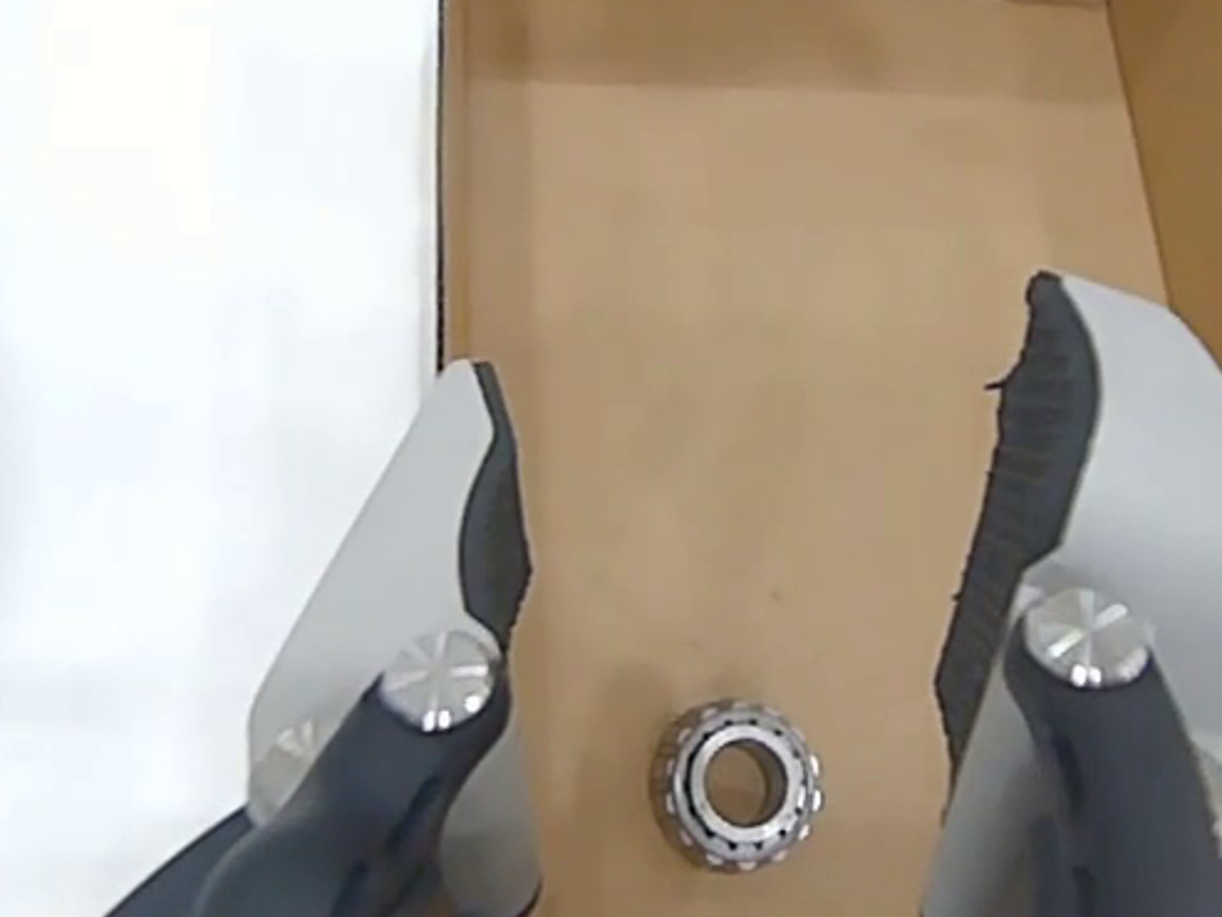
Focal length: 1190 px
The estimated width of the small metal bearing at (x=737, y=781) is 36 millimetres.
